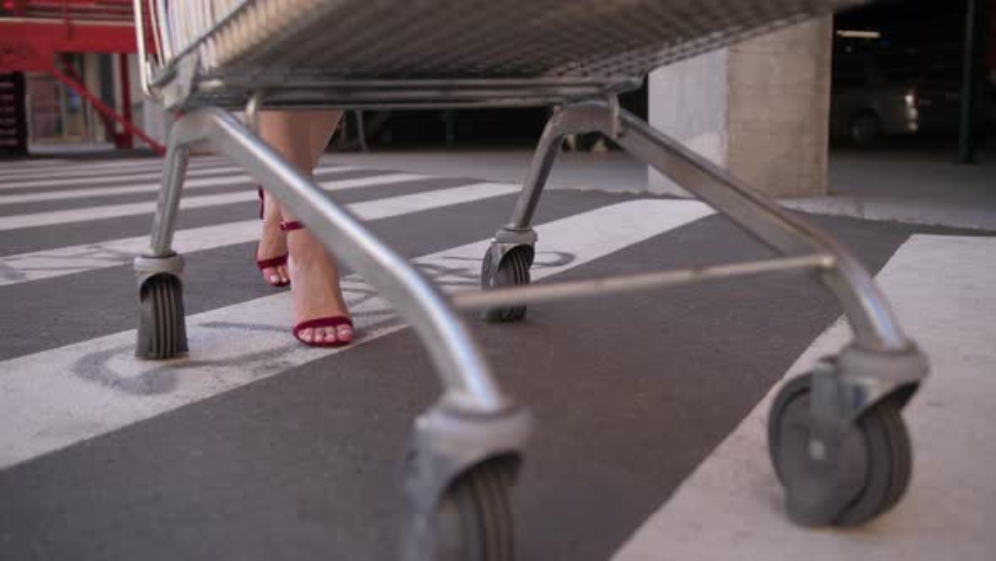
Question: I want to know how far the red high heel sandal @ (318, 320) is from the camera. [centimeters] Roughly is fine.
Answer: Its depth is about 180 cm.

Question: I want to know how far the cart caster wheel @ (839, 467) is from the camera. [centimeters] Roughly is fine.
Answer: Its depth is about 129 cm.

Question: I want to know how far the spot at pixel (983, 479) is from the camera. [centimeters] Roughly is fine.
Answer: Its depth is about 139 cm.

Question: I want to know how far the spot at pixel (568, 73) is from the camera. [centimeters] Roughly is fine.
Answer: Its depth is about 161 cm.

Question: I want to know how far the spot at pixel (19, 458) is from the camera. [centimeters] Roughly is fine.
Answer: Its depth is about 145 cm.

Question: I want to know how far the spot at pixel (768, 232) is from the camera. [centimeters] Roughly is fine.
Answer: Its depth is about 141 cm.

